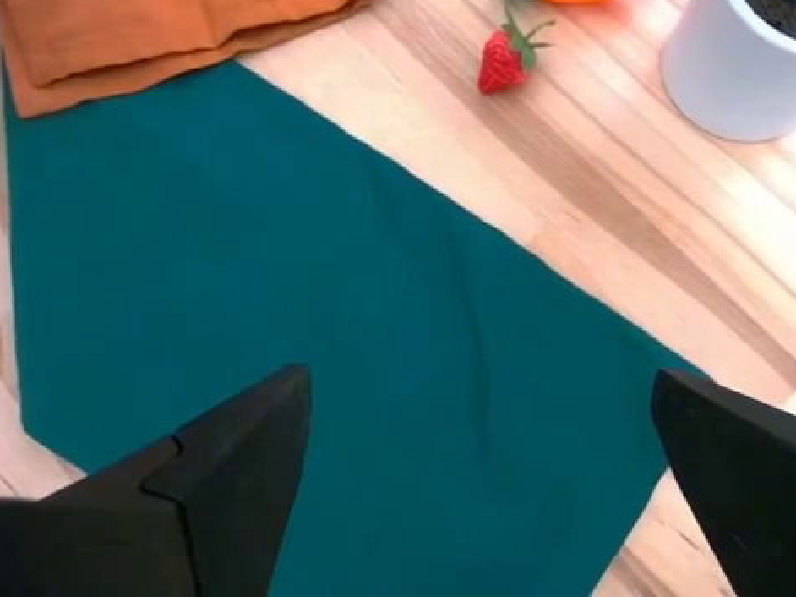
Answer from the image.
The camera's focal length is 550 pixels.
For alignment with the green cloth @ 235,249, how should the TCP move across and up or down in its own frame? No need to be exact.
12 centimetres left, then 3 centimetres down

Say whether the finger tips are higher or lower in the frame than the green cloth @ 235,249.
lower

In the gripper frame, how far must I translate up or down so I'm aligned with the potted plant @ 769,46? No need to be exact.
8 centimetres up

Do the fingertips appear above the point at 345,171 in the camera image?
no

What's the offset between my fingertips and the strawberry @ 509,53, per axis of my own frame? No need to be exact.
4 centimetres right, then 8 centimetres up, then 24 centimetres forward

